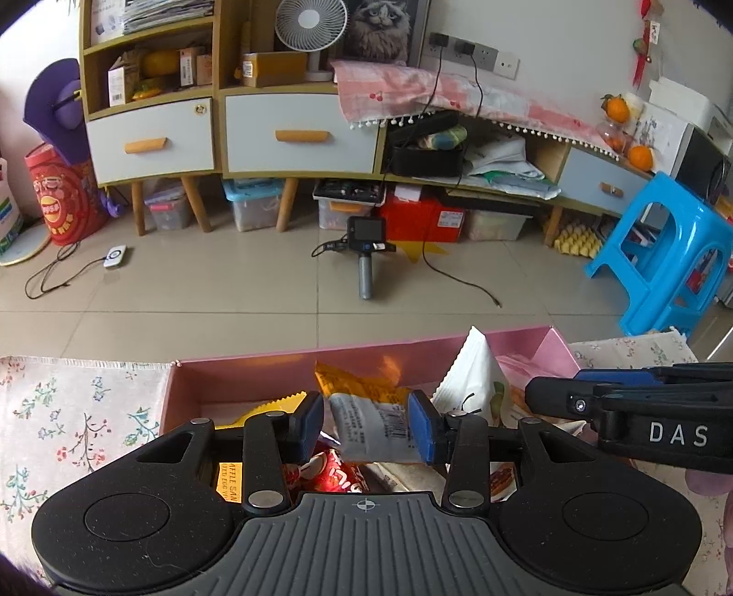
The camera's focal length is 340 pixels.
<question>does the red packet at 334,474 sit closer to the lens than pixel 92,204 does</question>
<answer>yes</answer>
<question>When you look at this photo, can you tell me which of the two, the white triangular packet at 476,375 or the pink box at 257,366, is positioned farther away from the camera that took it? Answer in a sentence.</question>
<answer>The pink box is more distant.</answer>
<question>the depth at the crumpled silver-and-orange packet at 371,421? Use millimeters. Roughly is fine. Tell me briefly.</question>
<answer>Roughly 139 mm from the viewpoint.</answer>
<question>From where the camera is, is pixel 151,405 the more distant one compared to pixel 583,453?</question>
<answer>yes</answer>
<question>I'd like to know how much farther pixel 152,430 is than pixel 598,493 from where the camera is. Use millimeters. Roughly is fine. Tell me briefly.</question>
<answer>Around 128 mm deeper.</answer>
